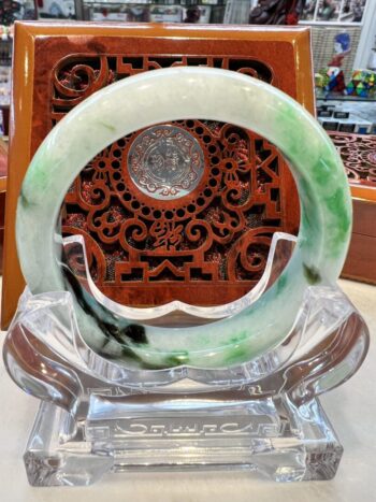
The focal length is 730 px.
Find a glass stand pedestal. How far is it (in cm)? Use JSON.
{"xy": [183, 439], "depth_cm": 17.2}
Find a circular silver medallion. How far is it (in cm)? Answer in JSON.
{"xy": [165, 162], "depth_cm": 21.2}
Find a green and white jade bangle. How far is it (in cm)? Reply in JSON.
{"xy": [168, 106], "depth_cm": 15.4}
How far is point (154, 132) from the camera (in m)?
0.21
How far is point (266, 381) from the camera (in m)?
0.18
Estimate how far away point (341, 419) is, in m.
0.19
